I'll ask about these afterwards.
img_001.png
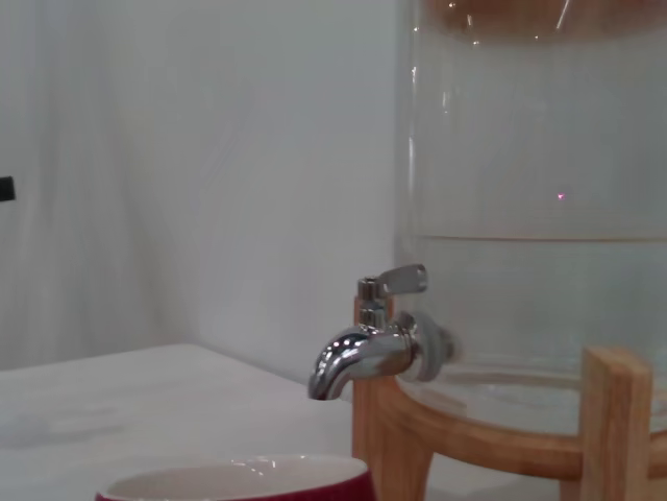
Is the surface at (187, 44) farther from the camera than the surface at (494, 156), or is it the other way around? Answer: surface at (187, 44)
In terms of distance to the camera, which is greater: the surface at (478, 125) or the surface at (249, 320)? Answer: surface at (249, 320)
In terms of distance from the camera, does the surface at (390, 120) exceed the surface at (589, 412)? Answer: yes
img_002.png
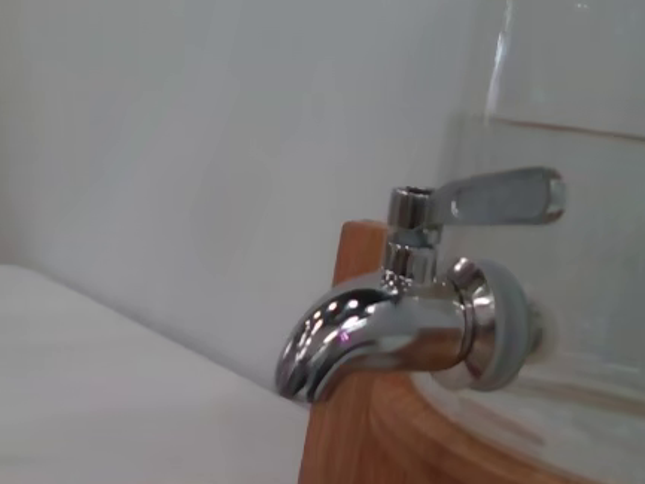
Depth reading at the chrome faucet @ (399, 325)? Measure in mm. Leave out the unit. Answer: 213
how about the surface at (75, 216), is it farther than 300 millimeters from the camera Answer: yes
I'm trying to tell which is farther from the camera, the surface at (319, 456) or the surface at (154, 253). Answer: surface at (154, 253)
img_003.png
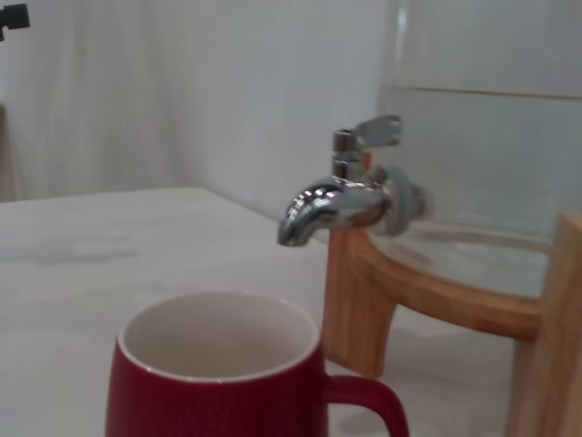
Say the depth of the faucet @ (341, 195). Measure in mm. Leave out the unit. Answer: 246
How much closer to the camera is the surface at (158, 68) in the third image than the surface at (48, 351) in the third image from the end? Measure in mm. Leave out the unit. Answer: 455
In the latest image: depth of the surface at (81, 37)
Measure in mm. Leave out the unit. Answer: 1219
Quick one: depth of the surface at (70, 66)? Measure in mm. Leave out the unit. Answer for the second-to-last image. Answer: 713
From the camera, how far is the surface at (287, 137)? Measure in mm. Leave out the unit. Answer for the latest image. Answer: 631
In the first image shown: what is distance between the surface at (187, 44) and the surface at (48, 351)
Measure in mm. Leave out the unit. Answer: 852
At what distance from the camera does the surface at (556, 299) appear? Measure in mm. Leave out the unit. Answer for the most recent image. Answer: 203
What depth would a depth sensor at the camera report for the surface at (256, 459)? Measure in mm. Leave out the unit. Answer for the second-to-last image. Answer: 444
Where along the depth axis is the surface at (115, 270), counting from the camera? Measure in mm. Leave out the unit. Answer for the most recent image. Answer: 500
